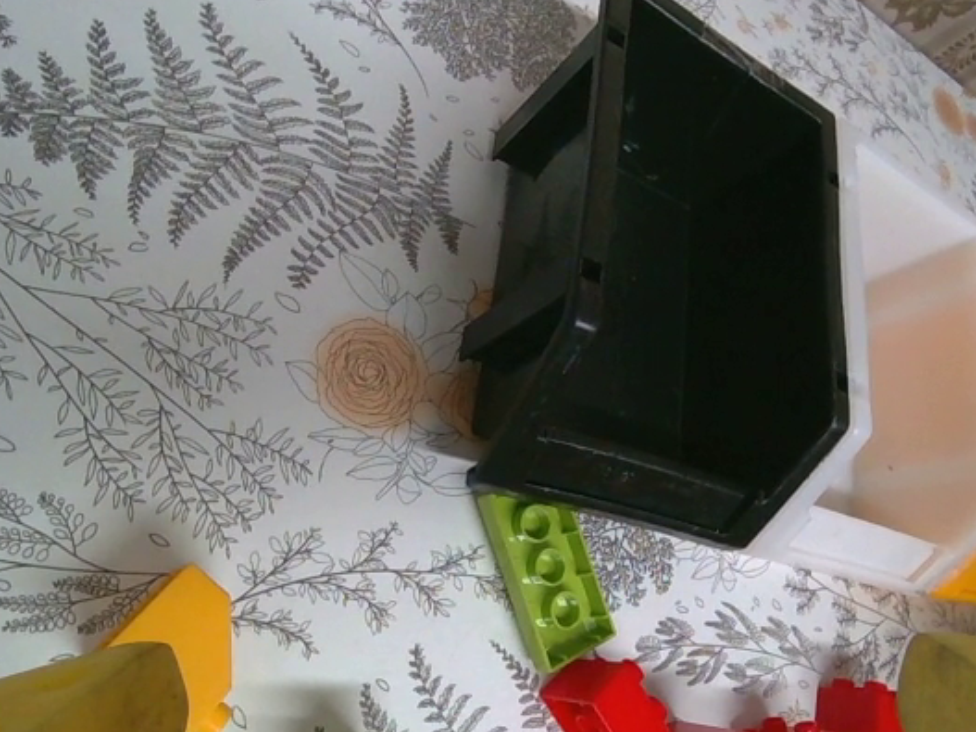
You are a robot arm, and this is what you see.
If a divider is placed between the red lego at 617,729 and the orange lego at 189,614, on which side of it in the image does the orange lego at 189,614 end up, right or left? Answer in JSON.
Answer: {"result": "left"}
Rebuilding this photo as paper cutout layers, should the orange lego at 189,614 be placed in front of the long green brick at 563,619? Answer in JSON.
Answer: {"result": "yes"}
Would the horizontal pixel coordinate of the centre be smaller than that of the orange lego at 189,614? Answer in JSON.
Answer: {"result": "no"}
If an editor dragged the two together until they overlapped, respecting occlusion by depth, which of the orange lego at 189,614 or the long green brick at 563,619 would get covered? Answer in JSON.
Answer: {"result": "the long green brick"}
